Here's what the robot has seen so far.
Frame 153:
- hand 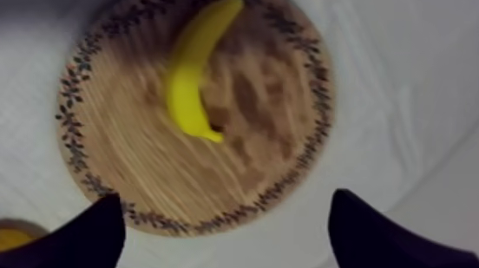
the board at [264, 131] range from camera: 14.7 inches
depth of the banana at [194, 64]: 11.0 inches
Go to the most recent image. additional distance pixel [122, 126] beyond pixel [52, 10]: 2.8 inches
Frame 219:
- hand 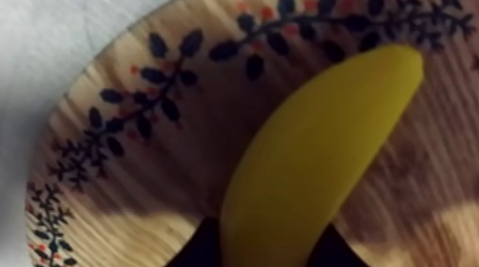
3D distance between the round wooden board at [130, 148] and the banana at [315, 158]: 2.5 inches
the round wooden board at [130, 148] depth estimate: 4.7 inches
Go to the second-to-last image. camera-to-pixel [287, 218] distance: 18.2 inches
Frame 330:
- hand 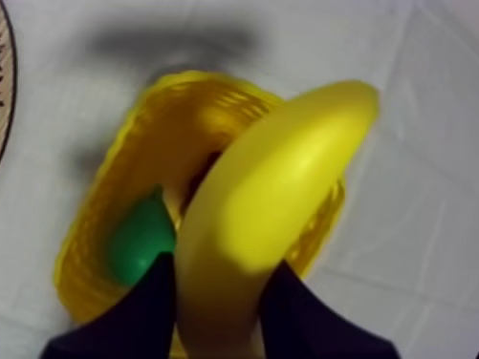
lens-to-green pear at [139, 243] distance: 11.1 inches
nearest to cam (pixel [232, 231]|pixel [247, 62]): pixel [232, 231]
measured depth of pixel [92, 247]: 11.3 inches
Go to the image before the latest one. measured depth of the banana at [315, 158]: 3.3 inches
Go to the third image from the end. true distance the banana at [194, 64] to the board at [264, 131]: 5.1 inches
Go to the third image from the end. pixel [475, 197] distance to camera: 18.0 inches
